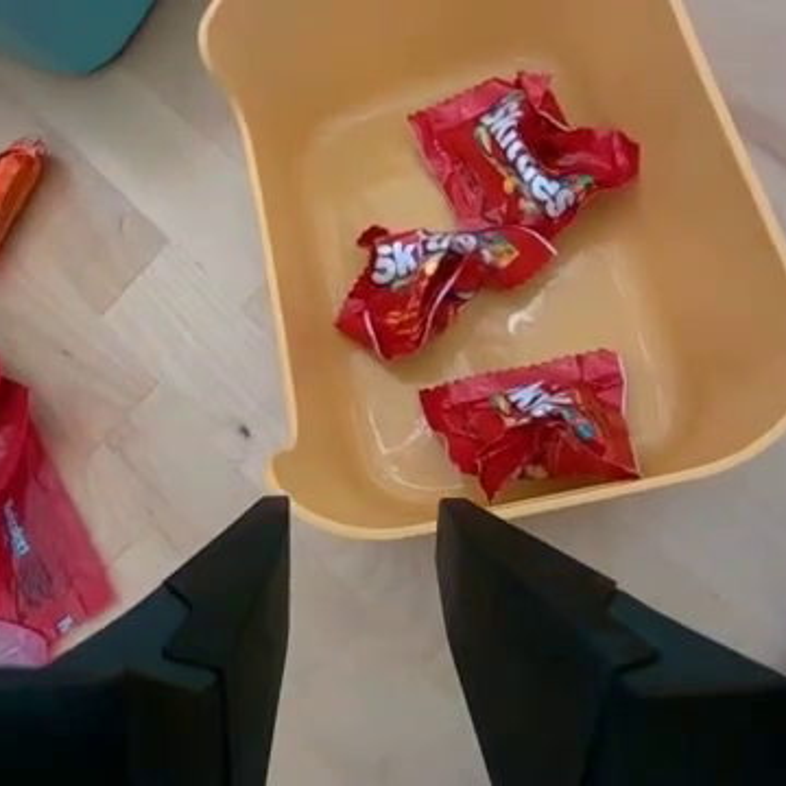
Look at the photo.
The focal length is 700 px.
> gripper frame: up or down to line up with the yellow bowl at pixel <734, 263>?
Shift up.
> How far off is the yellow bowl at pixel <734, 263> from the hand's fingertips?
I estimate 14.9 cm.
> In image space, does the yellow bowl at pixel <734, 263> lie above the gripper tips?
Yes.
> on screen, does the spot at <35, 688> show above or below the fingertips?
The spot at <35, 688> appears below the fingertips in the shot.
